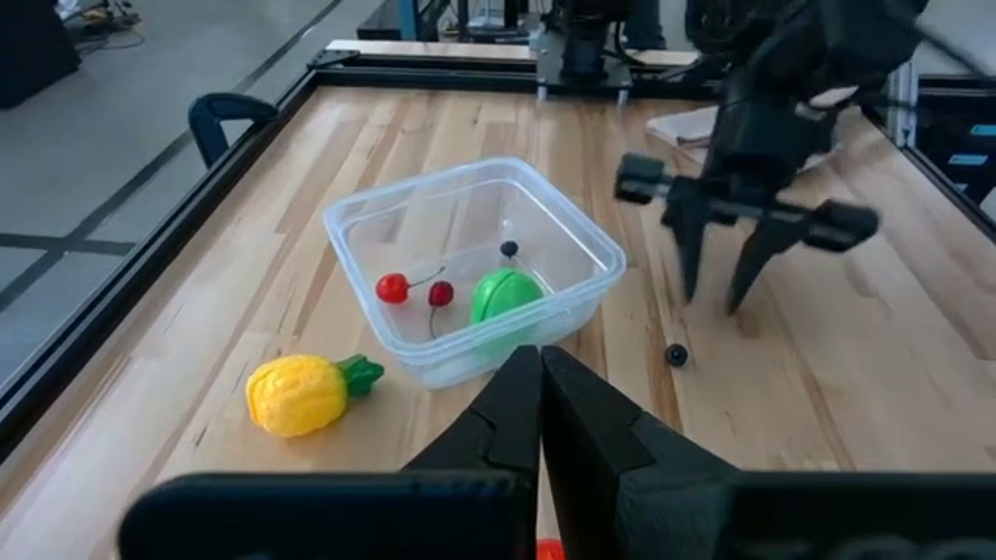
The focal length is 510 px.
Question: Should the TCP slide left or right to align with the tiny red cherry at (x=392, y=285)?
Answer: Going by the photo, left.

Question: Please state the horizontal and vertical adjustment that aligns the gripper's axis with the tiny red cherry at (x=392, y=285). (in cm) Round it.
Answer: You'd move 9 centimeters to the left and 8 centimeters down.

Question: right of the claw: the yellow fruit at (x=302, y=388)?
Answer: no

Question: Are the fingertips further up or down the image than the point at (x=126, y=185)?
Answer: In the image, the fingertips appear further down.

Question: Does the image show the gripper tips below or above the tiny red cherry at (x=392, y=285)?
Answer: The gripper tips appear below the tiny red cherry at (x=392, y=285) in the image.

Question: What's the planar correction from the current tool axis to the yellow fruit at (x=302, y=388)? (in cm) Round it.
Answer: The sideways and vertical offset from the gripper's axis to the yellow fruit at (x=302, y=388) is 13 centimeters to the left and 10 centimeters down.

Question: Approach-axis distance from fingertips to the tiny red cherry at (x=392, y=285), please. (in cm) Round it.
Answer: Approximately 26 centimeters.

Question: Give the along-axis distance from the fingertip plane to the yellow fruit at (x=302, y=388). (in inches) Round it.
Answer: 6 inches.

